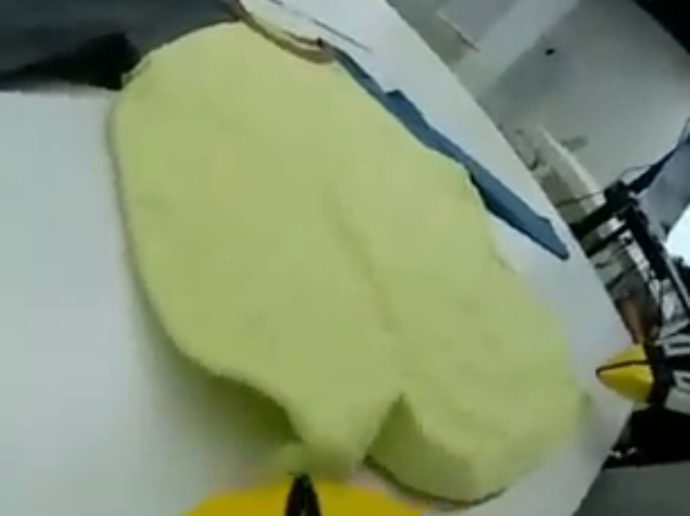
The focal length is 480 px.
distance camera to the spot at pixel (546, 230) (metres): 0.665
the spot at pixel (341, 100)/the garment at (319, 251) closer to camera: garment at (319, 251)
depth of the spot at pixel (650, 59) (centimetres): 406.3
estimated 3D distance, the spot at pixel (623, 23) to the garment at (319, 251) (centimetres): 571.2
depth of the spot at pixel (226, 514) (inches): 3.5
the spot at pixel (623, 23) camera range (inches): 164.8
